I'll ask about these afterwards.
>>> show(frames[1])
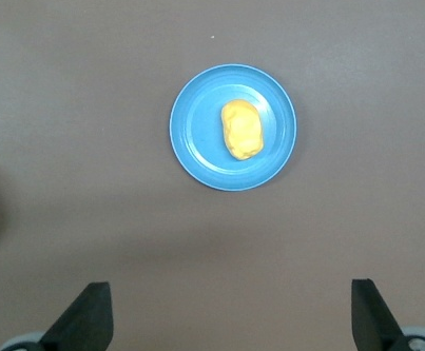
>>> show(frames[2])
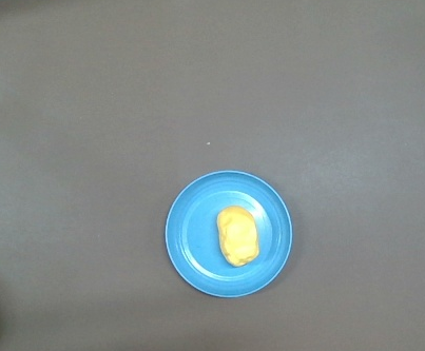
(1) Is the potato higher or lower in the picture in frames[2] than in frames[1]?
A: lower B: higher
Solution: A
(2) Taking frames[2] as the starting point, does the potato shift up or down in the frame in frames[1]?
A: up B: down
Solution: A
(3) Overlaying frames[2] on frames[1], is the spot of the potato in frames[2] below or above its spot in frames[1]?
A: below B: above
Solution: A
